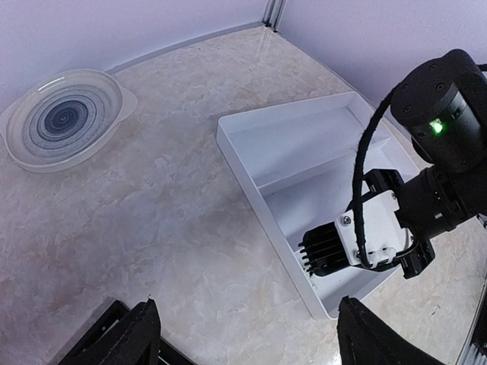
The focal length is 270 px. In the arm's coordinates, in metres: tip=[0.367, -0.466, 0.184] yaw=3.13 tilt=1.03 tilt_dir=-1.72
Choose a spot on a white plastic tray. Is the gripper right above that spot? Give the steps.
White plastic tray: pixel (290, 152)
Spot straight below the gripper: (210, 327)
Gap right in the picture ≈ 0.101 m
Gap up in the picture ≈ 0.223 m
Picture right, in the arm's axes = (cos(yaw), sin(yaw)) = (cos(3.13), sin(3.13)) = (-1.000, 0.012)
Picture up, in the arm's axes = (-sin(yaw), cos(yaw)) = (-0.012, -1.000)
Move = gap right × picture right + gap up × picture up = 0.101 × (-1.000, 0.012) + 0.223 × (-0.012, -1.000) = (-0.104, -0.222) m
Goal = tip + move = (0.367, -0.466) + (-0.104, -0.222) = (0.263, -0.688) m
Length of the move = √((-0.104)² + (-0.222)²) = 0.245 m
Lined up (within 0.02 m)? 0.245 ≥ 0.02, so no
